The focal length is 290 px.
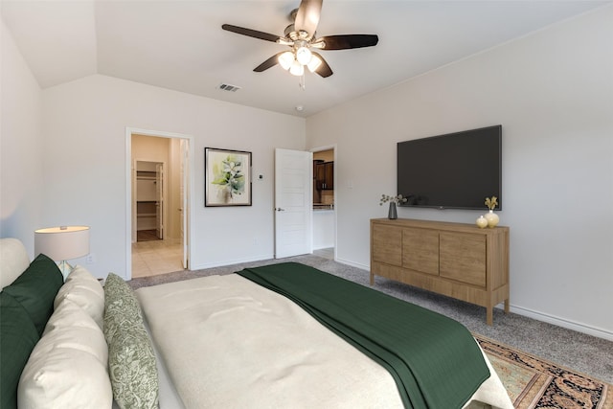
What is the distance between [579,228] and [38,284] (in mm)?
3816

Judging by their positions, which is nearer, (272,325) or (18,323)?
(18,323)

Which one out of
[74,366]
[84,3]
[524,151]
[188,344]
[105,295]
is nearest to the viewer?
[74,366]

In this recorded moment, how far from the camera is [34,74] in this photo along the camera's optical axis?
2967mm

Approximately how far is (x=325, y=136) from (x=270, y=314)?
4.25m

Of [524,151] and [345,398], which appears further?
[524,151]

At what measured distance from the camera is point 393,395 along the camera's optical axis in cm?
104

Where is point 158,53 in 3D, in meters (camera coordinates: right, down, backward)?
(-1.62, -1.66, -3.14)

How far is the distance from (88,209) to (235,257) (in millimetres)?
2184

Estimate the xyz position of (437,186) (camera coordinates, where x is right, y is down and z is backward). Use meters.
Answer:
(1.61, -0.22, -3.52)

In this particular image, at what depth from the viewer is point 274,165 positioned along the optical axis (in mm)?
5371

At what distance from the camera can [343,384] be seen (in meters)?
1.00

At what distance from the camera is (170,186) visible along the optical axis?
759 centimetres

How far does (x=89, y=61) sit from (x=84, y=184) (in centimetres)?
149

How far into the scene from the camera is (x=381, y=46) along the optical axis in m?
2.97

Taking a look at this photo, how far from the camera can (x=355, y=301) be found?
5.61 feet

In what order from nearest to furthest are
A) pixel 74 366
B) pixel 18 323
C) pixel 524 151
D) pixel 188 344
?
pixel 74 366, pixel 18 323, pixel 188 344, pixel 524 151

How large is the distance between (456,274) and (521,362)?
0.94m

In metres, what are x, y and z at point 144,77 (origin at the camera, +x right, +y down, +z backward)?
(-2.16, -1.69, -3.81)

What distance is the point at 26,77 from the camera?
266cm

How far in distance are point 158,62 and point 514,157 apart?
13.3 ft

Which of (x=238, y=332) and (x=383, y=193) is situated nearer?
(x=238, y=332)

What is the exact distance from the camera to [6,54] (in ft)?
6.80
